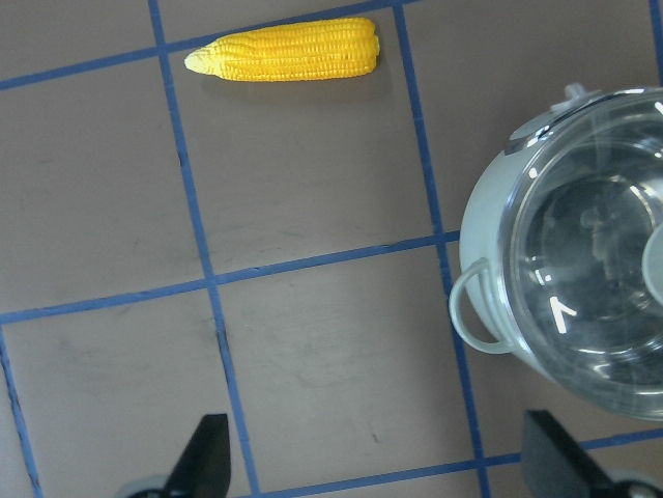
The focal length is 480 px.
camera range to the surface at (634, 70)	46.5 cm
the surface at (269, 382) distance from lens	50.4 cm
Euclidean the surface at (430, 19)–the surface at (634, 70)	20.5 cm
